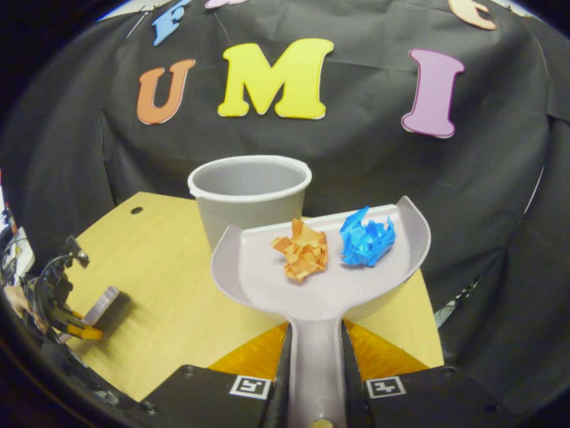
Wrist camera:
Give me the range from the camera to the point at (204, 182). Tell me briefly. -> Maybe 417 mm.
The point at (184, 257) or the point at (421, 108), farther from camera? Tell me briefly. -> The point at (184, 257) is more distant.
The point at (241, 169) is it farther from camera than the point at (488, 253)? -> No.
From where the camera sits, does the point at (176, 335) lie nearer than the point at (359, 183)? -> Yes.
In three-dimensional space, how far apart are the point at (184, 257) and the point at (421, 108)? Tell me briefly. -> Around 756 mm, point to point.
